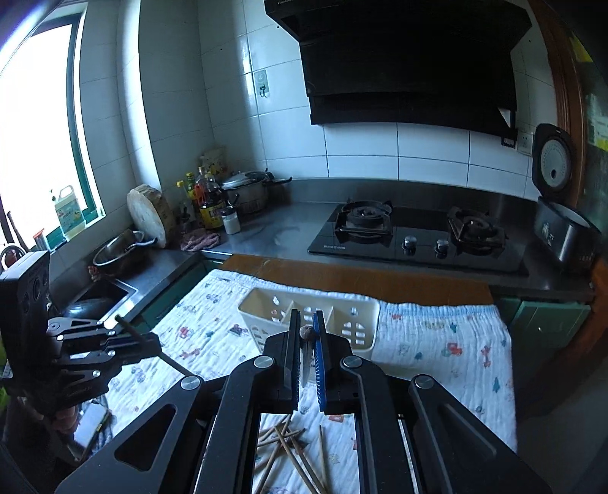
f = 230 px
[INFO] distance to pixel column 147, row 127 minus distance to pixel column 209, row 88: -23.4 centimetres
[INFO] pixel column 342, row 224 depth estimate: 83.3 centimetres
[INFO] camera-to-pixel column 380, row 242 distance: 73.8 centimetres
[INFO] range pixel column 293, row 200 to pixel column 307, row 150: 26.8 centimetres
